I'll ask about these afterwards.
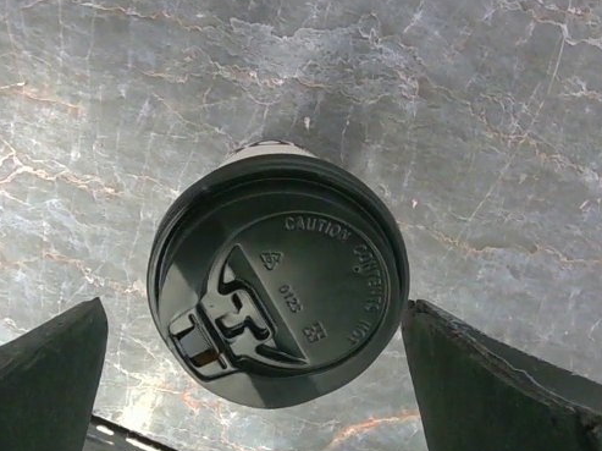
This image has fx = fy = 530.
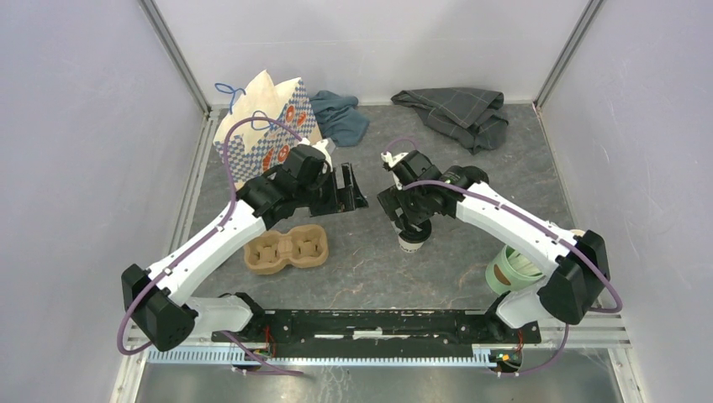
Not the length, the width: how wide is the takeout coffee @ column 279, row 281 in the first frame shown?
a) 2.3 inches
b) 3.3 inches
b)
